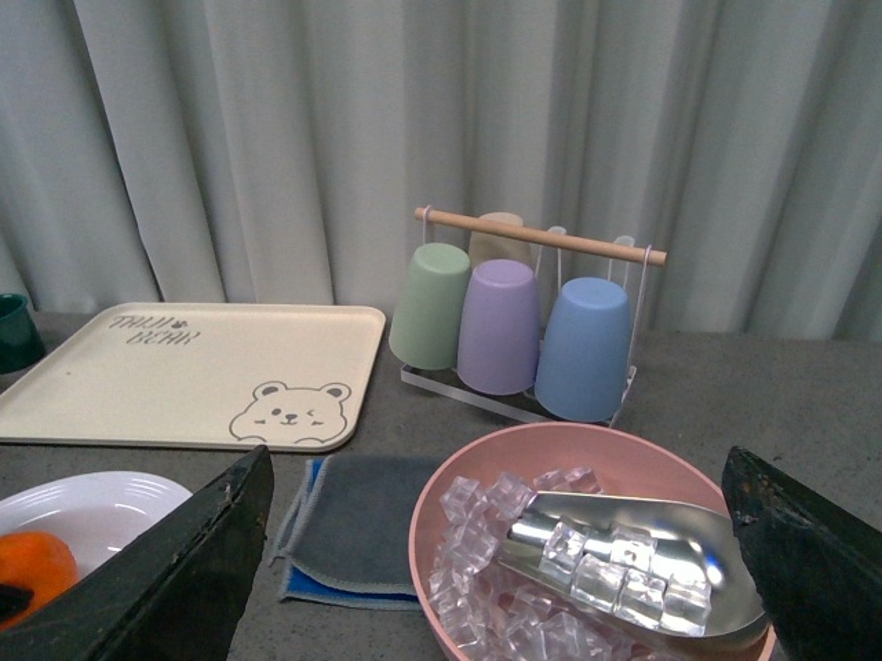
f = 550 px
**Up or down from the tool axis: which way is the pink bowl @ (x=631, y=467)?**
down

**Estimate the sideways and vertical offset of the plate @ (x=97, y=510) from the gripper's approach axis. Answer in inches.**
left 11 in, down 10 in

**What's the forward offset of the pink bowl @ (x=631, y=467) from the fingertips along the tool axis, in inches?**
8 in

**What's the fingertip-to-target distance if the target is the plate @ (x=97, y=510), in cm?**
44 cm

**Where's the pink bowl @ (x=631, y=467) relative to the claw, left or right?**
right

